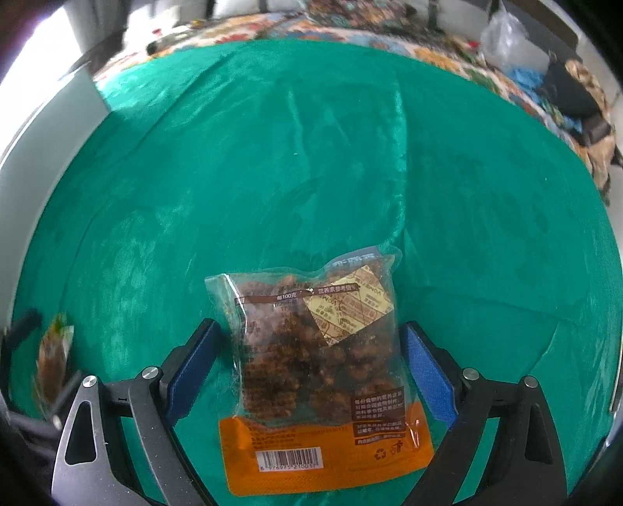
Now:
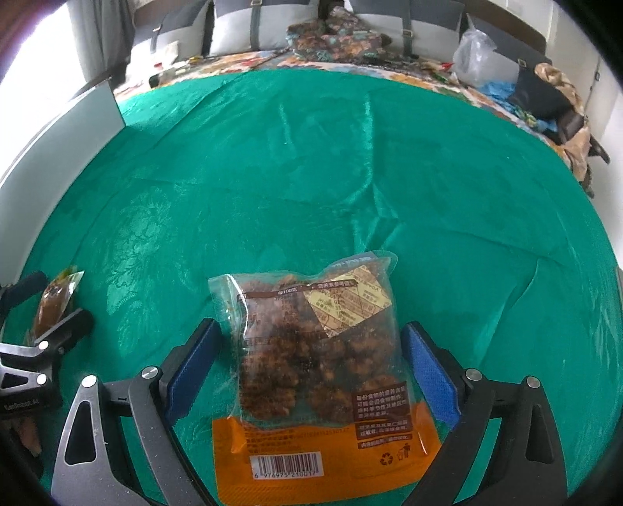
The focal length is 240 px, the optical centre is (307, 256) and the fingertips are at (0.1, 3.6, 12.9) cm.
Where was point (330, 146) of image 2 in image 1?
[351, 163]
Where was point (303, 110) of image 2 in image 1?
[319, 100]
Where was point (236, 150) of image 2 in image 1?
[234, 162]
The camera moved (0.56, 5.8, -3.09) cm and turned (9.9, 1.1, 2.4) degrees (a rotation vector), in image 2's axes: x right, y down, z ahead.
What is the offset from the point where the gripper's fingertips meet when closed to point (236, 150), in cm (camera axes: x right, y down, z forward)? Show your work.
Same point in image 1: (234, 162)
Lens distortion: too large to triangulate
Depth by eye ≈ 19.2 cm
Right of the camera ≈ -6.3 cm
Down from the camera ≈ -9.5 cm
Offset = (right, down, depth) - fingertips = (-6.3, -9.5, 19.2) - (0.1, 3.6, 12.9) = (-6.4, -13.1, 6.3) cm
Between the fingers? no
